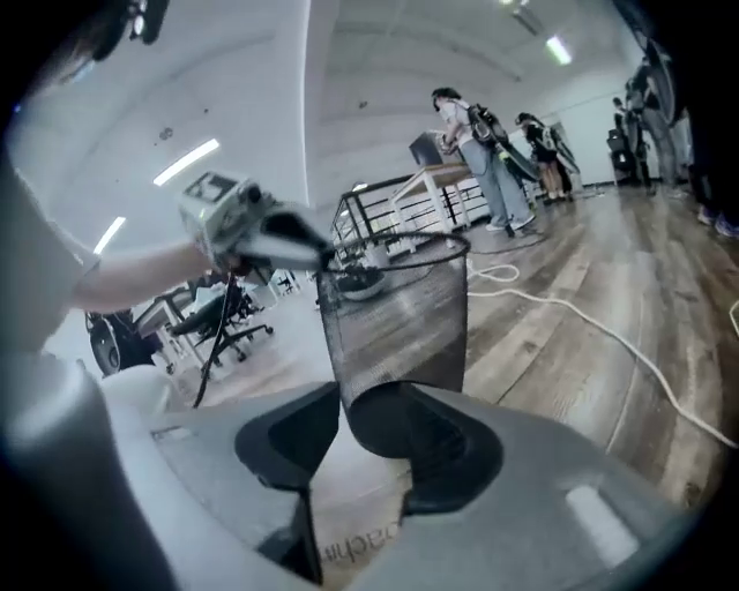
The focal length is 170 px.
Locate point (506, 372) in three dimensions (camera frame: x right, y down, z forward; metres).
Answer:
(0.272, 0.153, 0.285)

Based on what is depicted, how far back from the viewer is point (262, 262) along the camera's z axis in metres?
0.173

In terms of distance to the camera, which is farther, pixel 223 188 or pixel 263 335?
pixel 263 335

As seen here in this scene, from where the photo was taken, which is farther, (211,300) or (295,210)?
(211,300)

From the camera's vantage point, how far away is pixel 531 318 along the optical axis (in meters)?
0.368

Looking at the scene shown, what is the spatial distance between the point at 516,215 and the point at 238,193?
1.869 meters

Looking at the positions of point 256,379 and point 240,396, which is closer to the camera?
point 240,396

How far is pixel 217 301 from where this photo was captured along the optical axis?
3.281 ft

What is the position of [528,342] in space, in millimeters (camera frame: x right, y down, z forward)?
(359, 105, 314)

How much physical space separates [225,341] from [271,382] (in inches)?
38.71

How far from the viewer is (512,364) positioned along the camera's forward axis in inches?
11.54

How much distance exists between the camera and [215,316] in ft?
3.275

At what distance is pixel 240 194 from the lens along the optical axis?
159mm

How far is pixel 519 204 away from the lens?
3.733ft

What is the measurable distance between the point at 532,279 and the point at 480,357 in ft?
1.402

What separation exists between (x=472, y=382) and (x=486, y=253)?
978 mm

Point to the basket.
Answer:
[398,335]

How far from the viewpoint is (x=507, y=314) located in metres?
0.430
